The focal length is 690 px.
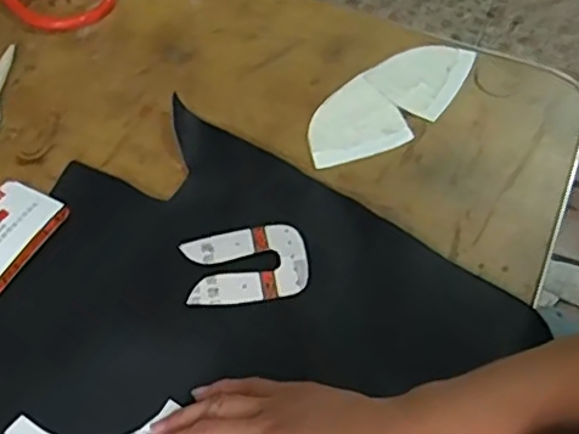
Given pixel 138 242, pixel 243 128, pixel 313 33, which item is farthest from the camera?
pixel 313 33

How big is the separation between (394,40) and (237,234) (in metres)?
0.216

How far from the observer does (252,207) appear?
481 mm

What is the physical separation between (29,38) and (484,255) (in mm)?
404

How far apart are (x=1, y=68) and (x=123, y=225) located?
187 mm

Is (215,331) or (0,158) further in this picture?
(0,158)

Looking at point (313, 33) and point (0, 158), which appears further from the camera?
point (313, 33)

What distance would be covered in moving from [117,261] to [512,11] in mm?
1120

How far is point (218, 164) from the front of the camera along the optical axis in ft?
1.646

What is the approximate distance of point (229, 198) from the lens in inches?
19.15

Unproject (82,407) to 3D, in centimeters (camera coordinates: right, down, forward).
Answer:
(-12.6, 11.6, 41.4)

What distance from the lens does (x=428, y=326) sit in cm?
44.8

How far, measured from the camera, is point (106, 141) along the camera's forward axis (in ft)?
1.676

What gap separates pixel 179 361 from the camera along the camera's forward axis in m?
0.423

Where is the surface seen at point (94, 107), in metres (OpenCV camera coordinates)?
(-0.152, -0.085, 0.530)

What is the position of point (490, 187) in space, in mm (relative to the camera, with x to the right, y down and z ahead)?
(141, -20, 485)

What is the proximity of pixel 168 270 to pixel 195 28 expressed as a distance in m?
0.226

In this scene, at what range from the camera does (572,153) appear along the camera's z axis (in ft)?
1.636

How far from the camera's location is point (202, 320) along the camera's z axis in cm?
43.9

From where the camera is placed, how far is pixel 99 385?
16.56 inches

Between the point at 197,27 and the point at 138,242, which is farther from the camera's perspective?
the point at 197,27

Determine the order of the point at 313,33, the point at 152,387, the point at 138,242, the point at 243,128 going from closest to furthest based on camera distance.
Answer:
the point at 152,387 → the point at 138,242 → the point at 243,128 → the point at 313,33

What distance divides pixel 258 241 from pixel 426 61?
0.685 ft
